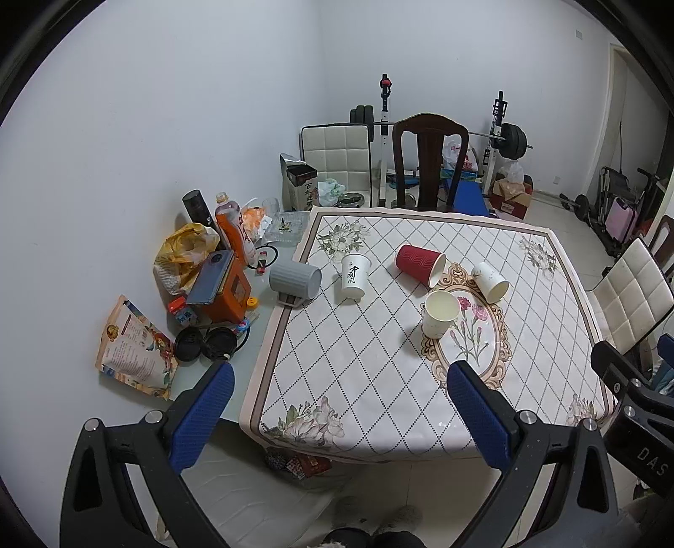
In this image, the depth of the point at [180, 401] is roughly eight centimetres.
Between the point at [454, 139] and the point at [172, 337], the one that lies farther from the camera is the point at [454, 139].
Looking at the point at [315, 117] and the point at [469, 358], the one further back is the point at [315, 117].
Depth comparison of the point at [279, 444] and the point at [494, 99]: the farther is the point at [494, 99].
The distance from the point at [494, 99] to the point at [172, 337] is two hundred eighty-three centimetres.
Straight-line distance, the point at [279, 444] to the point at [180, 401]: fifty centimetres.
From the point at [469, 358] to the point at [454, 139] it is two hundred twenty-two centimetres.
